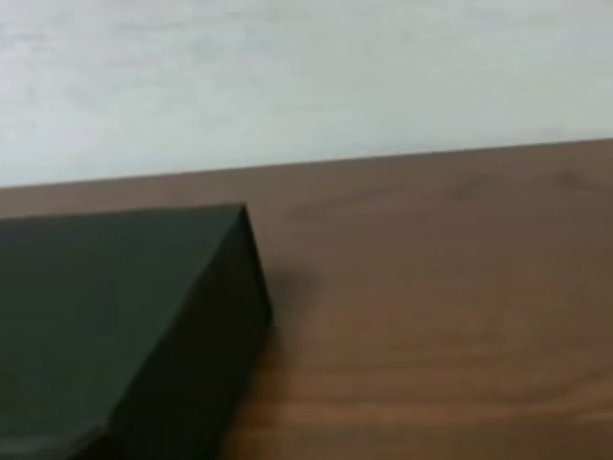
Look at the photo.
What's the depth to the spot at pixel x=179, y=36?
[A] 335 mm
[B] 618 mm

[B]

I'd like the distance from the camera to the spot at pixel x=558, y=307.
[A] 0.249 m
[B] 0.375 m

[B]

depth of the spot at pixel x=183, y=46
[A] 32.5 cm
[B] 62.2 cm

[B]

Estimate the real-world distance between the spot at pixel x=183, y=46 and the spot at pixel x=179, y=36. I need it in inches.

0.4 in

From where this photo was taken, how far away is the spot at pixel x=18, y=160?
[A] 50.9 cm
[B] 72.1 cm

[B]

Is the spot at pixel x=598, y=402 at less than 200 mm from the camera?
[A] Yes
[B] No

[B]

